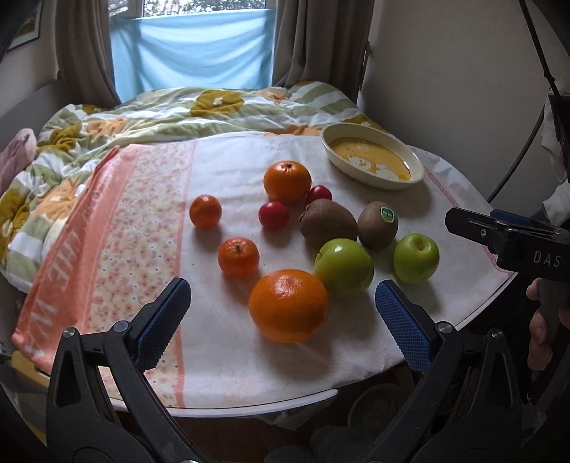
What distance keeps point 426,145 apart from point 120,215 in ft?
3.89

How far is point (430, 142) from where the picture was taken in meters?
0.85

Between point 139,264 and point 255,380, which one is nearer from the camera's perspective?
point 255,380

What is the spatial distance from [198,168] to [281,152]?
0.449 ft

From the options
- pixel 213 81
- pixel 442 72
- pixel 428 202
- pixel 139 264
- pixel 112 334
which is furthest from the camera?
pixel 213 81

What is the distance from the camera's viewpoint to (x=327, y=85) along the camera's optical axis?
3.457ft

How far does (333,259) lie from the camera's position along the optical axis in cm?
17.2

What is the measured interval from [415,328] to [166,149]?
0.41 meters

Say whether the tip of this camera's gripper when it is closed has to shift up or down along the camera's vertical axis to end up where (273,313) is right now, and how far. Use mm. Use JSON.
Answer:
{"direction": "down", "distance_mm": 28}

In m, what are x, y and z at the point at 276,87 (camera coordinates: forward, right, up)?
(1.167, -0.048, 0.793)

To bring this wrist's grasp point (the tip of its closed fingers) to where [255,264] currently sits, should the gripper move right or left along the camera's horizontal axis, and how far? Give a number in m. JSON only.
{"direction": "left", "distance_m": 0.026}

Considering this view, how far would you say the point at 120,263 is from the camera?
0.19 meters

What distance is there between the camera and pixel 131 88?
1.07 metres

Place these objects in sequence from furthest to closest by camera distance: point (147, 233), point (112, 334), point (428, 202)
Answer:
point (428, 202)
point (147, 233)
point (112, 334)

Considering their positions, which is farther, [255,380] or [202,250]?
[202,250]

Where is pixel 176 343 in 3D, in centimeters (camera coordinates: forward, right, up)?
(14.6, -9.1, -10.6)

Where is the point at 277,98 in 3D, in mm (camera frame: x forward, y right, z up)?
(1058, -37, 647)

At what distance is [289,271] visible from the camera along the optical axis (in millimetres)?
164

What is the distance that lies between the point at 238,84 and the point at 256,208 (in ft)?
4.65

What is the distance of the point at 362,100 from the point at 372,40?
473 millimetres

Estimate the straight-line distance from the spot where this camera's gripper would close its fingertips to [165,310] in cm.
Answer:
7.3

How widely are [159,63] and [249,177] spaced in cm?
145.8

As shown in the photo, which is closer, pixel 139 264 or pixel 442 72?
pixel 139 264

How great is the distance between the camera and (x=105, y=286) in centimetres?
16.4

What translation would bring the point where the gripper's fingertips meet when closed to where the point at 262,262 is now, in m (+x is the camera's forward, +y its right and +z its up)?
(0.084, -0.021, -0.009)

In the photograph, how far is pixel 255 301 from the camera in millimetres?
146

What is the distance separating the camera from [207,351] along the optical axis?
0.15 metres
